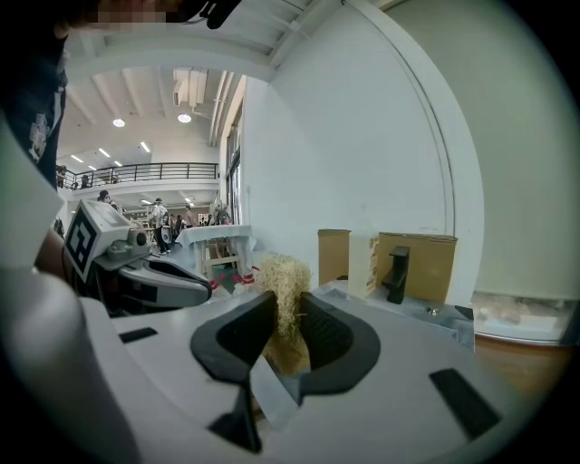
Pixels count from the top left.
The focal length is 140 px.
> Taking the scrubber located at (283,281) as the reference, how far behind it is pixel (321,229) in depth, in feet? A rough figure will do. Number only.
2
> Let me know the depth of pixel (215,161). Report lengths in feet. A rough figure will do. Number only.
16
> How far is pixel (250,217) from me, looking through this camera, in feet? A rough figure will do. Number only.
6
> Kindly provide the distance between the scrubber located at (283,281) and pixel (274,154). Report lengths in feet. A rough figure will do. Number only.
4
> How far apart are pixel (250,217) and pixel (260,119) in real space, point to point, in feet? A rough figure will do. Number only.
4
